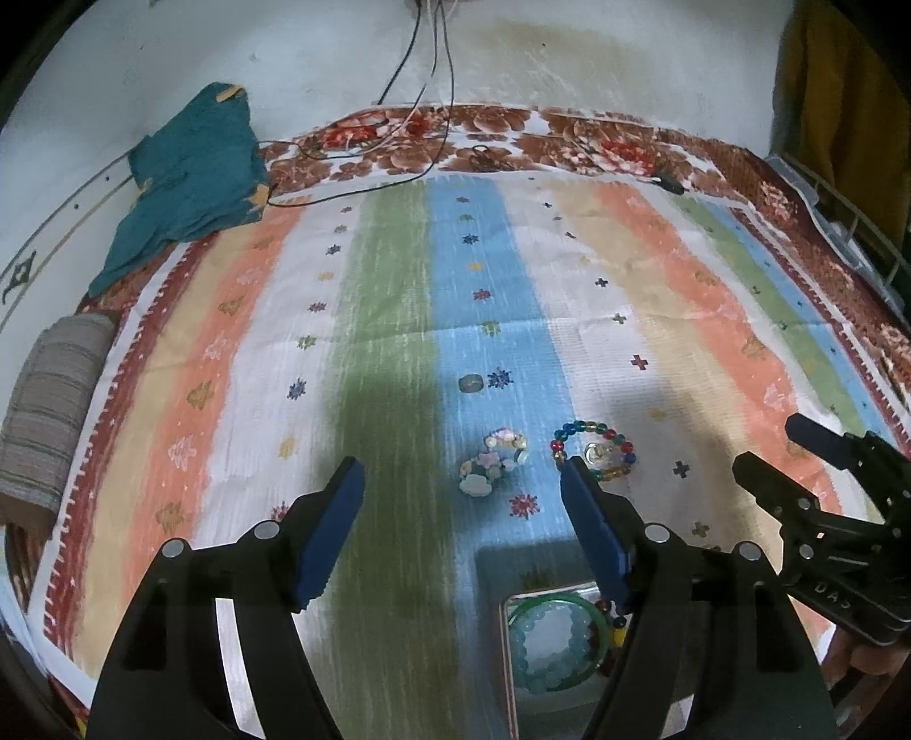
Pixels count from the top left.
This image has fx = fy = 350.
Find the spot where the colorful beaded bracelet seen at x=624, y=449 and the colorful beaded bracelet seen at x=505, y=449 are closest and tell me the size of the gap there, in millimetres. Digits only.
21
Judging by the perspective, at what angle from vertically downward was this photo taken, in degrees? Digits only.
37
